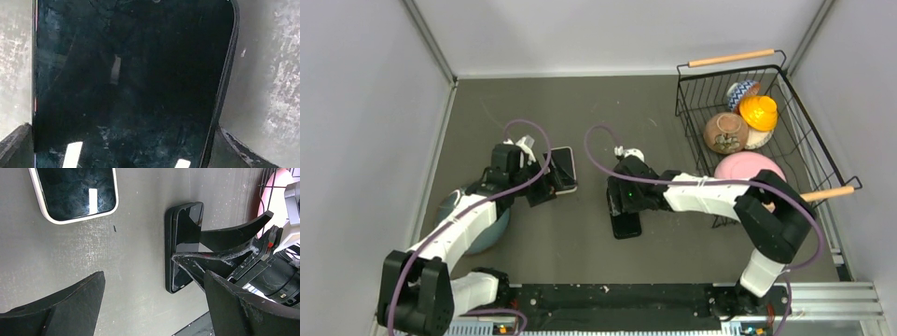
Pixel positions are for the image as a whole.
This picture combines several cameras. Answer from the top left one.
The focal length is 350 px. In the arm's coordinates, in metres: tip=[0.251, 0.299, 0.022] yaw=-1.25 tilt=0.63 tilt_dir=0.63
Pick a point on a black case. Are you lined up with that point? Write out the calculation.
Black case: at (149, 74)
Spot straight below the gripper: (126, 133)
Gap right in the picture ≈ 0.011 m
Gap up in the picture ≈ 0.029 m
Picture right, in the arm's axes = (cos(yaw), sin(yaw)) = (cos(-1.25), sin(-1.25)) = (0.315, -0.949)
Picture up, in the arm's axes = (-sin(yaw), cos(yaw)) = (0.949, 0.315)
Move = gap right * picture right + gap up * picture up = 0.011 * (0.315, -0.949) + 0.029 * (0.949, 0.315) = (0.031, -0.001) m
Goal = tip + move = (0.251, 0.299) + (0.031, -0.001) = (0.282, 0.298) m
Length of the move = sqrt(0.031^2 + (-0.001)^2) = 0.031 m
Lined up (within 0.02 m)? 0.031 >= 0.02, so no
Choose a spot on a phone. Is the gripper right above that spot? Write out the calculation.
Phone: at (126, 128)
Spot straight below the gripper: (126, 133)
Gap right in the picture ≈ 0.002 m
Gap up in the picture ≈ 0.007 m
Picture right, in the arm's axes = (cos(yaw), sin(yaw)) = (cos(-1.25), sin(-1.25)) = (0.315, -0.949)
Picture up, in the arm's axes = (-sin(yaw), cos(yaw)) = (0.949, 0.315)
Move = gap right * picture right + gap up * picture up = 0.002 * (0.315, -0.949) + 0.007 * (0.949, 0.315) = (0.007, 0.000) m
Goal = tip + move = (0.251, 0.299) + (0.007, 0.000) = (0.258, 0.299) m
Length of the move = sqrt(0.007^2 + 0.000^2) = 0.007 m
Lined up (within 0.02 m)? 0.007 < 0.02, so yes
